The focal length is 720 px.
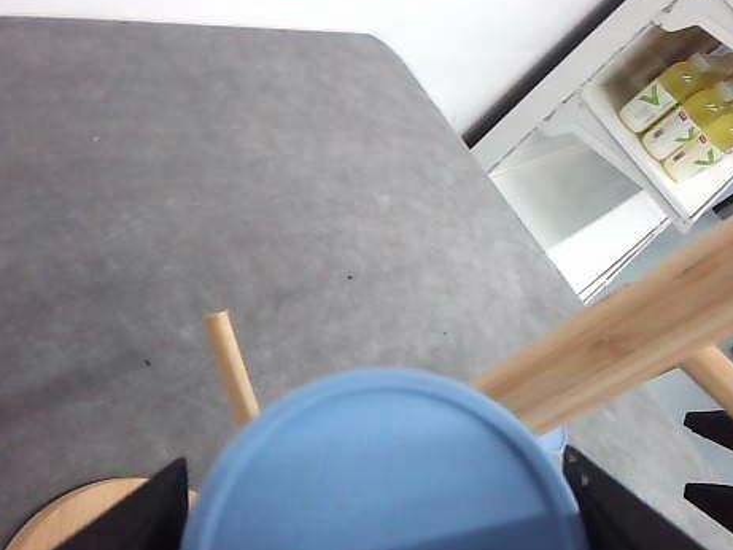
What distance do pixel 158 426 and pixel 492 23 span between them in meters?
0.94

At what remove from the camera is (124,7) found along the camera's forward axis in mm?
638

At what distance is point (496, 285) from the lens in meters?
0.80

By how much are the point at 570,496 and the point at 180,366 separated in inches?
15.94

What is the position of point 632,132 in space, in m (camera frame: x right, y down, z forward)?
(0.588, -0.314, 1.613)

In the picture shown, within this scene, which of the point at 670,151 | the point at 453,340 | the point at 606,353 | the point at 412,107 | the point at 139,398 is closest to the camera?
the point at 606,353

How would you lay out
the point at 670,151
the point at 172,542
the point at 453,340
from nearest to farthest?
1. the point at 172,542
2. the point at 453,340
3. the point at 670,151

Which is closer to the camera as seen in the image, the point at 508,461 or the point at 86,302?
the point at 508,461

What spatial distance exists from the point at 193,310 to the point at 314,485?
0.43 meters

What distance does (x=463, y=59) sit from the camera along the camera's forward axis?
121.5 cm

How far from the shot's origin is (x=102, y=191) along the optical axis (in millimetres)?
521

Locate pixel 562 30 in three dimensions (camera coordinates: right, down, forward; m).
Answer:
(0.375, -0.467, 1.406)

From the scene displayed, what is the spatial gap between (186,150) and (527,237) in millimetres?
476

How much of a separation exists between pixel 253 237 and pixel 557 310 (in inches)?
16.52

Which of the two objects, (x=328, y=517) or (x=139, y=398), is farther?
(x=139, y=398)

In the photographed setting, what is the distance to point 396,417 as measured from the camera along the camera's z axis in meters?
0.10

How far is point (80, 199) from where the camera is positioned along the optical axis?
50.4 cm

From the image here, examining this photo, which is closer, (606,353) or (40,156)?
(606,353)

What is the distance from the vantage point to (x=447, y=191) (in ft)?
2.80

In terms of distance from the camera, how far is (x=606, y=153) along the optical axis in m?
1.59

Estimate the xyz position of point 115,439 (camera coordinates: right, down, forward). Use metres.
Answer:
(-0.145, 0.095, 0.418)

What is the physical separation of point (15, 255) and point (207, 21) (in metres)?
0.37

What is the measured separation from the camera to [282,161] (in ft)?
2.23
